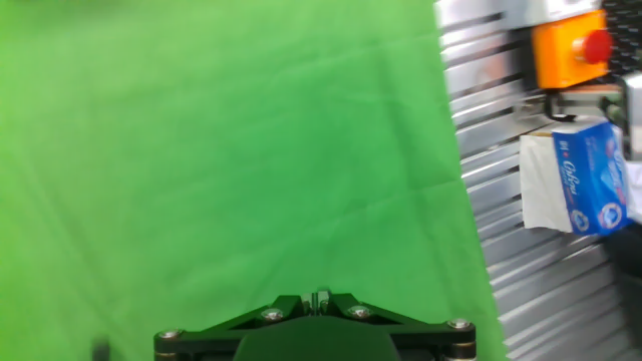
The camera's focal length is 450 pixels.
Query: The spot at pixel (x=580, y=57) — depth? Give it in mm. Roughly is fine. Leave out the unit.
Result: 524
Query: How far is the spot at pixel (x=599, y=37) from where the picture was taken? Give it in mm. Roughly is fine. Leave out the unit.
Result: 509
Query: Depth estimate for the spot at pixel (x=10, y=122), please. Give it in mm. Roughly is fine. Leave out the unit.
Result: 407
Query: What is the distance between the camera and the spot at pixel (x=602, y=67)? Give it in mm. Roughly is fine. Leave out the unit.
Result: 540
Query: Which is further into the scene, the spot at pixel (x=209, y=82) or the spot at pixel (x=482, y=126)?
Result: spot at pixel (x=482, y=126)
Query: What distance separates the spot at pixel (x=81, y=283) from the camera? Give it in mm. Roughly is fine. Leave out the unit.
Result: 448
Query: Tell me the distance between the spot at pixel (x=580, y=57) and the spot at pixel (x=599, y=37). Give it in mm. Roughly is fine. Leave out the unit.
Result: 27
